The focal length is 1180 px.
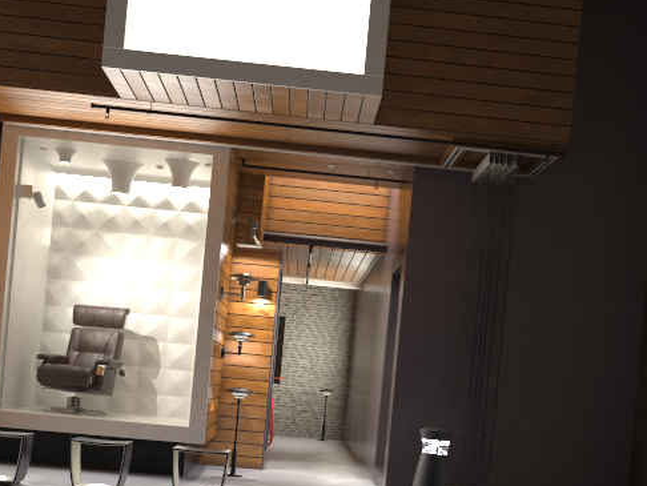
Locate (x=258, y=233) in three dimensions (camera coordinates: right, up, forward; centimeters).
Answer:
(-67, 9, 1248)

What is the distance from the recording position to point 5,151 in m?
10.8

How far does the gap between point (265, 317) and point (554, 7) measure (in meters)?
4.50

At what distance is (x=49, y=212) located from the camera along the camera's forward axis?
1226cm

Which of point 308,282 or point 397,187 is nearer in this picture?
point 397,187

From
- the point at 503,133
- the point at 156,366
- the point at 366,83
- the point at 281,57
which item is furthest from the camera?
the point at 156,366

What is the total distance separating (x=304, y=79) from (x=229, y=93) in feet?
2.26

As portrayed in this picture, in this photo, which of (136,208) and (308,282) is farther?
(308,282)

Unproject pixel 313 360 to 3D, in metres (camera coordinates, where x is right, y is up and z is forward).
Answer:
(-0.17, -2.00, 20.15)

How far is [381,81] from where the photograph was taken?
28.5 feet

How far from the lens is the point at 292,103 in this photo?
9.15 metres

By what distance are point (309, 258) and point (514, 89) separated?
508 cm

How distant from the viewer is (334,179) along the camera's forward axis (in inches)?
484

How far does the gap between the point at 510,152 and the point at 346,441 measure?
983 centimetres

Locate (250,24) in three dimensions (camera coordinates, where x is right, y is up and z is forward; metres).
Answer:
(-0.61, 1.85, 10.46)

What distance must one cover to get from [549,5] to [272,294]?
4319 mm

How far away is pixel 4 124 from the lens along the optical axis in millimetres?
10793

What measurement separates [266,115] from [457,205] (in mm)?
2233

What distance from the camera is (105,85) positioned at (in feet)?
31.4

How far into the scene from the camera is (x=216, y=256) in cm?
1071

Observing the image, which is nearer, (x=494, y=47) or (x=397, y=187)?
(x=494, y=47)

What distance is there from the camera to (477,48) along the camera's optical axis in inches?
382

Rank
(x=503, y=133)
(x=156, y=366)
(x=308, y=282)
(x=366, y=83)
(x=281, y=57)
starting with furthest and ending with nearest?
(x=308, y=282) → (x=156, y=366) → (x=281, y=57) → (x=503, y=133) → (x=366, y=83)
